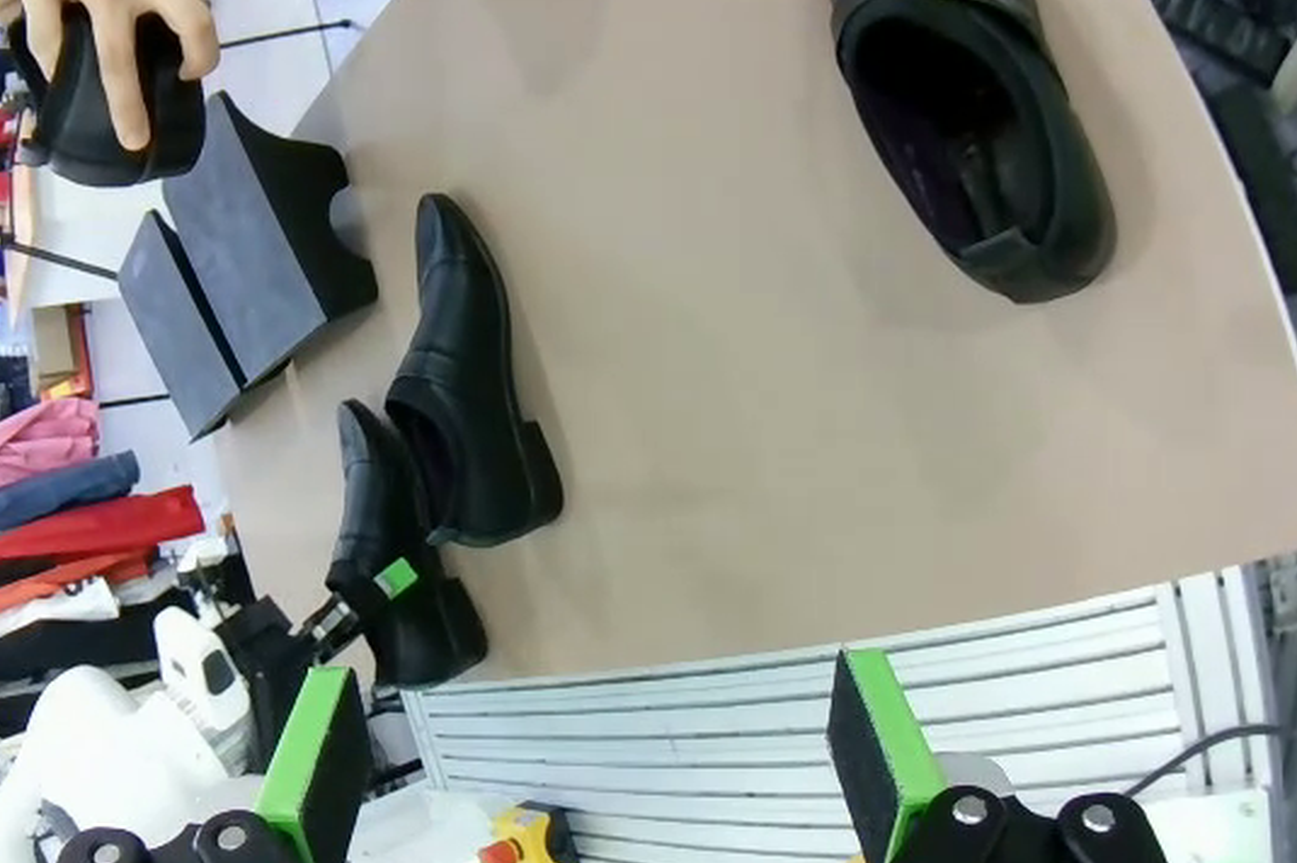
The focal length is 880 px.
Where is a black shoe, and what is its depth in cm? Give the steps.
Location: (483, 459)
Endpoints: (388, 391), (509, 356)
Apparent size = √((509 - 388)² + (391 - 356)²) = 126 px
Real size ≈ 9.3 cm
Depth = focal length × real size / apparent size = 880 × 9.3 / 126 = 65.0 cm
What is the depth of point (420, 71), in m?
0.69
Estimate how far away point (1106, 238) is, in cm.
31.5
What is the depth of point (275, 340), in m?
0.83
